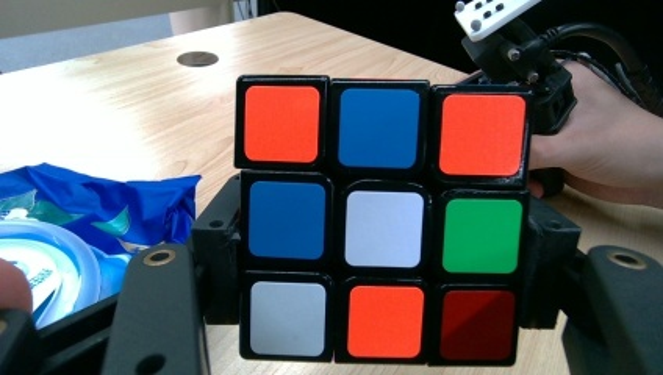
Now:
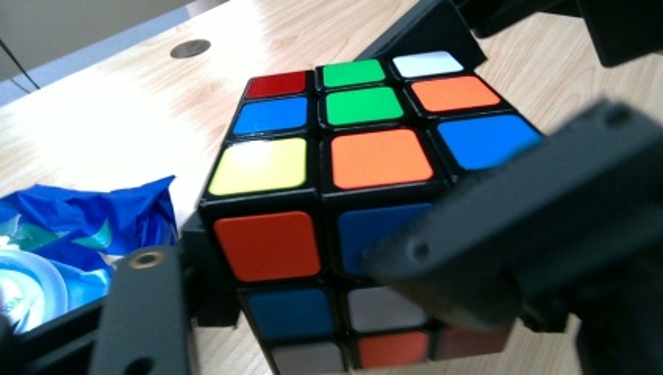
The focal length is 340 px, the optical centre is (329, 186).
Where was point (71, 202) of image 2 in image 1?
[87, 185]
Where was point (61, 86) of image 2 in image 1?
[58, 69]
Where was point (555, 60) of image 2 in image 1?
hidden
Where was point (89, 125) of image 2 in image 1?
[91, 114]
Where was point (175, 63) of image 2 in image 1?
[183, 69]
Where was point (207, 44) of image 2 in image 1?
[214, 58]
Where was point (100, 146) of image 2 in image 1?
[103, 136]
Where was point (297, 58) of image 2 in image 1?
hidden
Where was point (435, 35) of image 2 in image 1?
hidden
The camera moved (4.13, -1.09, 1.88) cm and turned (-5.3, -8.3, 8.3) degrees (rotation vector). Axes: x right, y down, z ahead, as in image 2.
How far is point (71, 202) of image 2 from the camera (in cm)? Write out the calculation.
Match in image 1: (87, 185)
Lens distortion: small
With the camera's turn undone = (87, 185) rotated by (5.3, 8.3, -8.3) degrees = (155, 184)
Shift in x = 155 - 71 = 84 px
Pixels from centre = 155 - 329 = -174 px
Depth = (focal length * move right - pixels from centre * move ahead) / shift = (340 * 4.13 - (-174) * 1.88) / 84 = (1404.2 - (-327.12)) / 84 = 1731.32 / 84 = 20.6 cm
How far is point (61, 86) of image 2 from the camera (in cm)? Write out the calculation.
Match in image 1: (58, 69)
Lens distortion: small
With the camera's turn undone = (58, 69) rotated by (5.3, 8.3, -8.3) degrees = (110, 81)
Shift in x = 110 - 61 = 49 px
Pixels from centre = 110 - 329 = -219 px
Depth = (focal length * move right - pixels from centre * move ahead) / shift = (340 * 4.13 - (-219) * 1.88) / 49 = (1404.2 - (-411.72)) / 49 = 1815.92 / 49 = 37.1 cm
